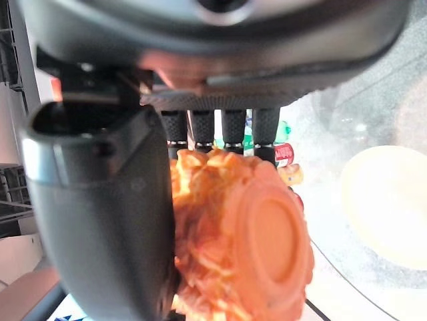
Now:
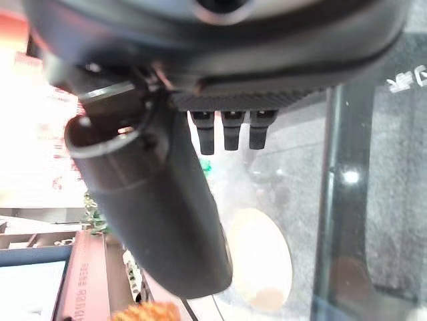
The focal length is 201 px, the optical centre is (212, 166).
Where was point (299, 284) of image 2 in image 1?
out of view
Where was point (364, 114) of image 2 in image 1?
out of view
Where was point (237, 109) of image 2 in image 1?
on the gripper
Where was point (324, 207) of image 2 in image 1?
out of view
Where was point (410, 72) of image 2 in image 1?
out of view
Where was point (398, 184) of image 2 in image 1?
out of view
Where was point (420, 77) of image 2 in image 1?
out of view
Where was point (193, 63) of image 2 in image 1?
on the gripper
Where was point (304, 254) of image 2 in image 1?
out of view
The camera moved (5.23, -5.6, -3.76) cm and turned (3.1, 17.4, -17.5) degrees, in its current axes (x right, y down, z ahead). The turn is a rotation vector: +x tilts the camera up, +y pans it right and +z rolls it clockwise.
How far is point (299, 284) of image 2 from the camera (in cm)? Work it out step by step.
Match in image 1: out of view, so can't triangulate
Depth by eye ~ 31.3 cm
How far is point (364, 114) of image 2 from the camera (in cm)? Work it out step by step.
Match in image 1: out of view, so can't triangulate
Depth by eye ~ 25.6 cm
